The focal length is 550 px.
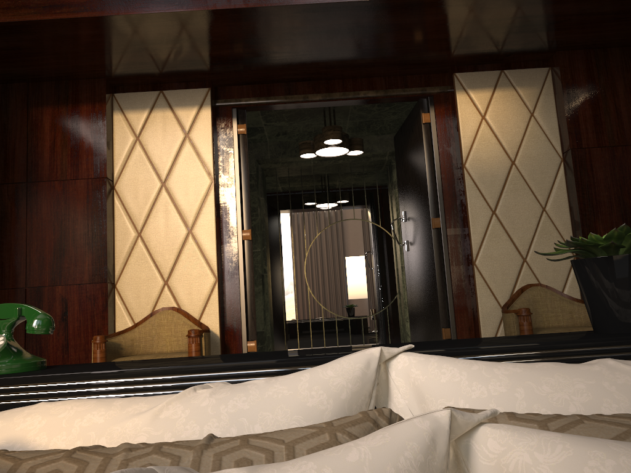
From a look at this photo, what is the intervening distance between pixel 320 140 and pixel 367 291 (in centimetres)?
164

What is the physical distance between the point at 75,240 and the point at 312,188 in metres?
2.54

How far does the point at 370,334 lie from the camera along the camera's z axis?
16.5 feet

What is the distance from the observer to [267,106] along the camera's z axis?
3.49 m

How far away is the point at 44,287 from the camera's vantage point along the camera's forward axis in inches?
121

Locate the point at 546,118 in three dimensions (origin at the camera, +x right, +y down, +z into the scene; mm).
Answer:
(1396, -714, 3307)

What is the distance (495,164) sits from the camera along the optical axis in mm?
3269

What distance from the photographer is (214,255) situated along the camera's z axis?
319 cm

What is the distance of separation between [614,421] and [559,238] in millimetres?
2954

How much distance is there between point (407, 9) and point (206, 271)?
178 cm

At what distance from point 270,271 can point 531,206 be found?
8.45ft

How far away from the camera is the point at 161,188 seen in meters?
3.26

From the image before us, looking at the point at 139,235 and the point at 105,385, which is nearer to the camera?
the point at 105,385

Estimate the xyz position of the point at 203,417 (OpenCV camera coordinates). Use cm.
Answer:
(-14, 22, 66)

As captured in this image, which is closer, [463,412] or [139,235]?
[463,412]

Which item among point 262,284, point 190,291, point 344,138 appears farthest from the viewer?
point 262,284

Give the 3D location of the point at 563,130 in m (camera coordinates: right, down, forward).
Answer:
(1.48, -0.63, 3.26)

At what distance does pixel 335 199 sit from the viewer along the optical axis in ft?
17.0

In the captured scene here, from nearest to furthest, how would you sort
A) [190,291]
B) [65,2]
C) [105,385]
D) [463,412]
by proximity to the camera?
[463,412] < [105,385] < [65,2] < [190,291]

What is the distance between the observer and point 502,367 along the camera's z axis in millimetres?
726

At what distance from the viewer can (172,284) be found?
317cm

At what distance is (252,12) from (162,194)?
3.89 ft
